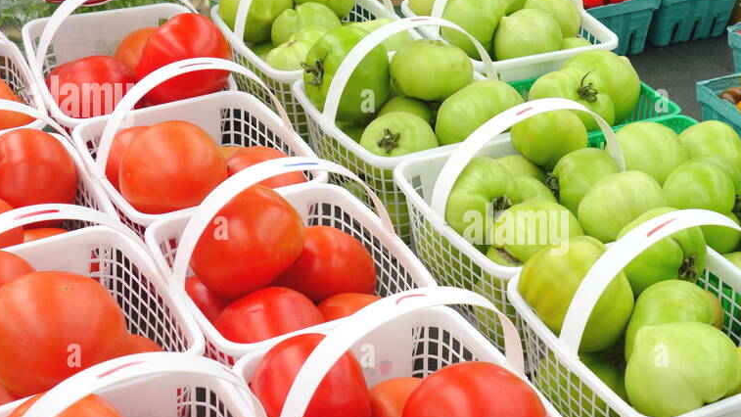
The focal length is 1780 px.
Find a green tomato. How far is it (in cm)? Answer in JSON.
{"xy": [680, 368], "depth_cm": 99.2}
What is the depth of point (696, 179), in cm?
114.3
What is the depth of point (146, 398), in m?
0.993
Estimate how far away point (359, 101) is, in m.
1.258
